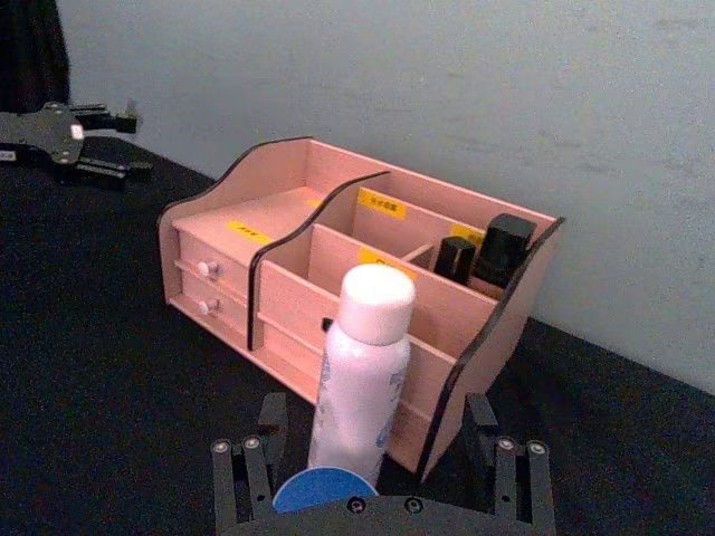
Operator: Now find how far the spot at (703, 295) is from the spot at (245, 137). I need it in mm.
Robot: Estimated: 608 mm.
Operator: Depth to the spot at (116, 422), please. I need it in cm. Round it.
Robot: Its depth is about 30 cm.
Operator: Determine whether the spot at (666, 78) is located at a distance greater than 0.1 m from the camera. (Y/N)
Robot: Y
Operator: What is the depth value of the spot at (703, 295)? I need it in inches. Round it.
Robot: Depth: 16 in.
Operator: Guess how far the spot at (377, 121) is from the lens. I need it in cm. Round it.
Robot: 54 cm from the camera.
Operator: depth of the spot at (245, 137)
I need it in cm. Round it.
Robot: It's about 68 cm away.
